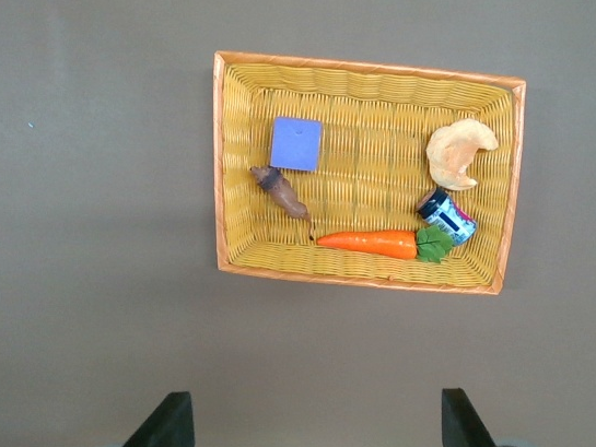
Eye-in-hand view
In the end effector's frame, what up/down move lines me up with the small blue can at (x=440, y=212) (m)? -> up by 0.052 m
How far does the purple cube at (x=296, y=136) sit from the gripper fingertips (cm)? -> ~42.6 cm
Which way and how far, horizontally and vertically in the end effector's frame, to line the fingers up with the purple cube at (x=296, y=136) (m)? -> left by 0.049 m, up by 0.150 m
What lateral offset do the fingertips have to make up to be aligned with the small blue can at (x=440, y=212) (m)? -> right by 0.141 m
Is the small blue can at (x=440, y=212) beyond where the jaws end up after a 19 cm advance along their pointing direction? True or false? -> true
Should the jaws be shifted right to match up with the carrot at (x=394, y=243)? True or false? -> true
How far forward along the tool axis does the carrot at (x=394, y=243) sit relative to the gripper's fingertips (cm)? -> ~43.8 cm
